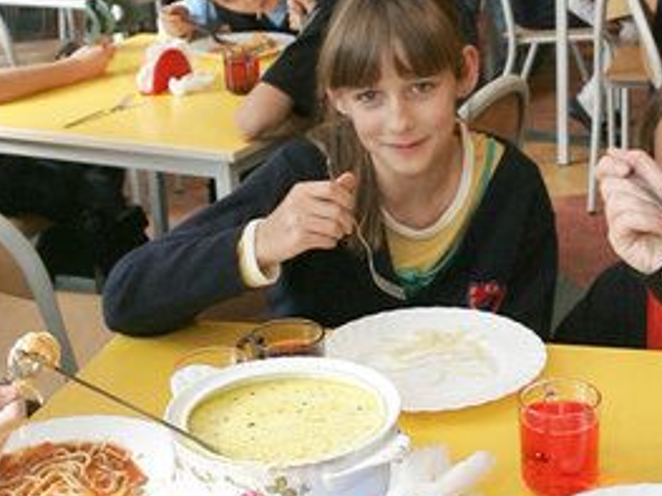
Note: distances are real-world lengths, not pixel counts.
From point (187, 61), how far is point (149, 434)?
210cm

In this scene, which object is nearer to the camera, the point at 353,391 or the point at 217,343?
the point at 353,391

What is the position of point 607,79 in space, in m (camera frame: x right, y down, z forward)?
(0.97, -0.59, 4.53)

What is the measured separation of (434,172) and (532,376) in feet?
2.06

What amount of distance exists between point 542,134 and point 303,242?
3956mm

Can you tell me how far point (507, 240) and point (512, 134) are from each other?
0.79 m

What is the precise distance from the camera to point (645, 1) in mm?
4040

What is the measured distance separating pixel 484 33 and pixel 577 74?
0.58m

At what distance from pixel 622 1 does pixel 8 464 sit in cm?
325

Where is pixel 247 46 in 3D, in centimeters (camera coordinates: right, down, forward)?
(-24, -59, 382)

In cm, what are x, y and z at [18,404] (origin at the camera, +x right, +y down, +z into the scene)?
(-31, 16, 133)

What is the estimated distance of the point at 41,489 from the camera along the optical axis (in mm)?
1447

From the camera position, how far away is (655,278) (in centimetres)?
153

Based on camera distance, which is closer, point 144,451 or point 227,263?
point 144,451

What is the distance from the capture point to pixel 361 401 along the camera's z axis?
4.47 ft

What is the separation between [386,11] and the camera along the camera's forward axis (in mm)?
2115

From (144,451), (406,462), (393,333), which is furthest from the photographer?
(393,333)

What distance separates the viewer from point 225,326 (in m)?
1.91

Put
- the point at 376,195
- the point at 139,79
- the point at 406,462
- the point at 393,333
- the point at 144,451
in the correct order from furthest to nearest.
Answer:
the point at 139,79 → the point at 376,195 → the point at 393,333 → the point at 144,451 → the point at 406,462

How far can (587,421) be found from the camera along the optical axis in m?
1.39

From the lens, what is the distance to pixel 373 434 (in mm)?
1274

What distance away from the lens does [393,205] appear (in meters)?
2.18
